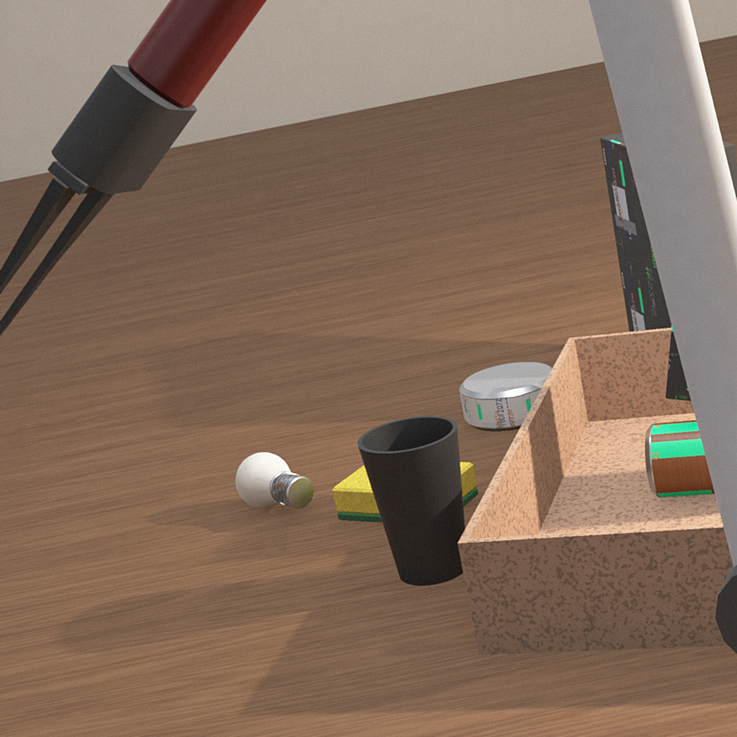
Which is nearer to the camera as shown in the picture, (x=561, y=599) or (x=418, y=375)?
(x=561, y=599)

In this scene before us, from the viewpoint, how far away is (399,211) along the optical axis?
7.779 feet

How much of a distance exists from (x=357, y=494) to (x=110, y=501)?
0.876 feet

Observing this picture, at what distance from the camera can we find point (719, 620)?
746mm

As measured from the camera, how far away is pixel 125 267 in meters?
2.364

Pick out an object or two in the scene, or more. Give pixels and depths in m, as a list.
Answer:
- can (502, 395): 1.378 m

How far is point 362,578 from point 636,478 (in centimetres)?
22.5

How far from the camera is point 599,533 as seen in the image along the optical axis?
963 mm

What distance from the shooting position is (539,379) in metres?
1.393

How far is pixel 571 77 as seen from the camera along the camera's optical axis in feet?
11.039

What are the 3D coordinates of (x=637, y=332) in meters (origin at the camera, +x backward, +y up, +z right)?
(-1.331, 0.029, 0.217)

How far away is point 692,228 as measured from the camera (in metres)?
0.699

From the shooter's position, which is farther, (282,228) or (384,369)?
(282,228)

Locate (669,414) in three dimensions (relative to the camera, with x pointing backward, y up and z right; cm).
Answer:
(-134.2, -3.7, 24.5)

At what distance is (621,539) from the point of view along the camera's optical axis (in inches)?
37.73

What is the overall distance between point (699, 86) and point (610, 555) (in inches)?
14.01

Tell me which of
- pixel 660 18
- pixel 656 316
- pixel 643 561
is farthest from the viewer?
pixel 656 316

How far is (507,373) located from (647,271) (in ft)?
0.484
